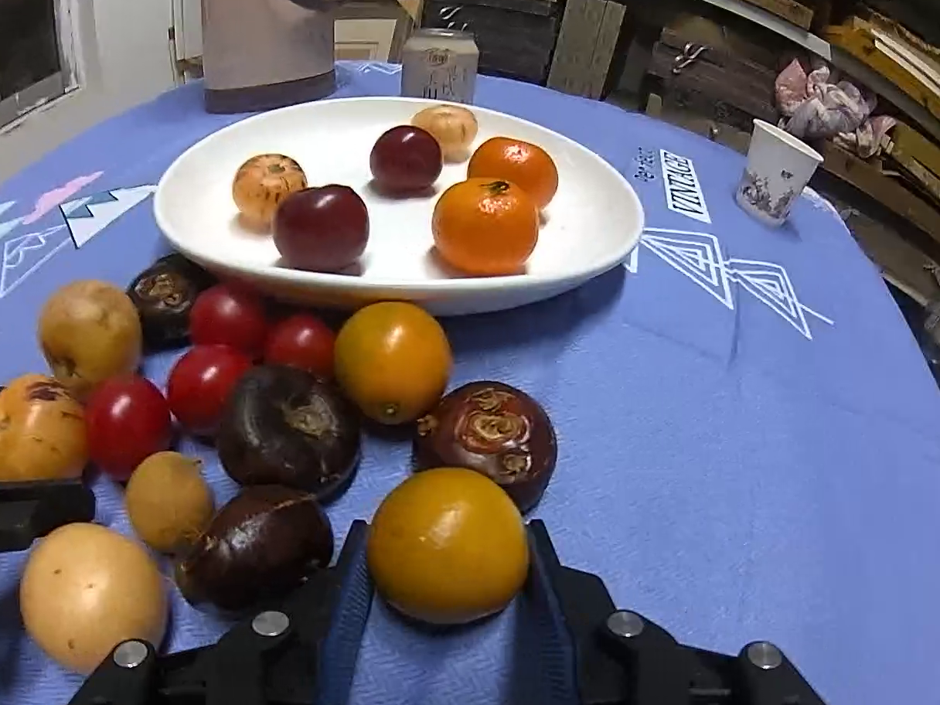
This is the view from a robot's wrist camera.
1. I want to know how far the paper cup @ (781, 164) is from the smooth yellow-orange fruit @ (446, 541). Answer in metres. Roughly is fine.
0.41 m.
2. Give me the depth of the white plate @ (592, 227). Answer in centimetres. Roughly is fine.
23 cm.
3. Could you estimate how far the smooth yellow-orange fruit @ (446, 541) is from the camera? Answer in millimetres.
95 mm.
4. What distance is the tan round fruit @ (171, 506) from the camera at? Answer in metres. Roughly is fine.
0.11 m.
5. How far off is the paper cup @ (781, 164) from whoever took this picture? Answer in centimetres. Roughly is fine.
28 cm.
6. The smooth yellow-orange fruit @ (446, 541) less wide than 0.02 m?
No.
